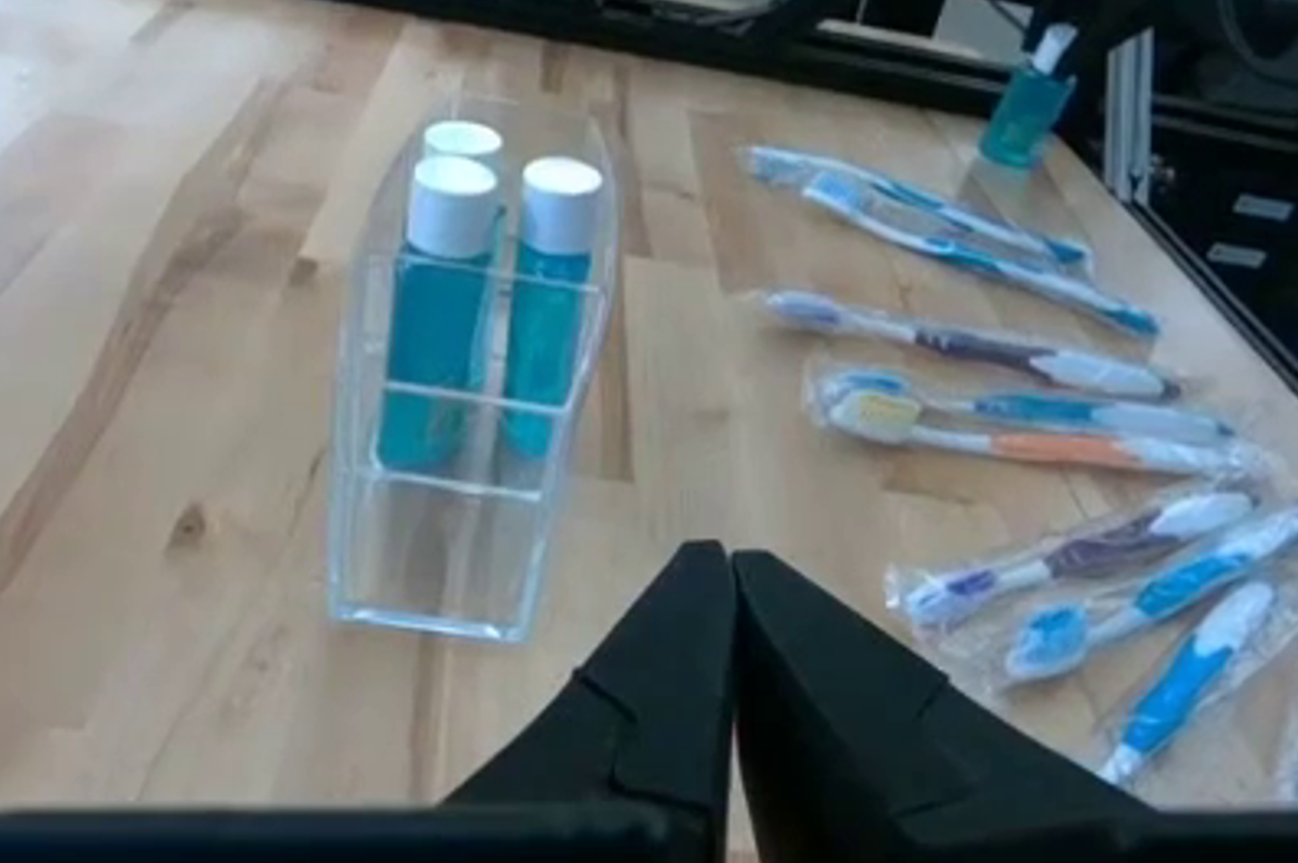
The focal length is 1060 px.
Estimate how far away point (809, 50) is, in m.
0.73
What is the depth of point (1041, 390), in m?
0.45
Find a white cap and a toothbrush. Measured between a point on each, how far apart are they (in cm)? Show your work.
White cap: at (452, 204), depth ≈ 28.3 cm
Toothbrush: at (1165, 707), depth ≈ 30.9 cm
Gap across the image ≈ 24.9 cm
Depth gap = 30.9 − 28.3 = 2.6 cm
Distance = √(gap across the image² + depth gap²) = √(24.9² + 2.6²) = 25.0 cm
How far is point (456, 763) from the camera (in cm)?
25.7
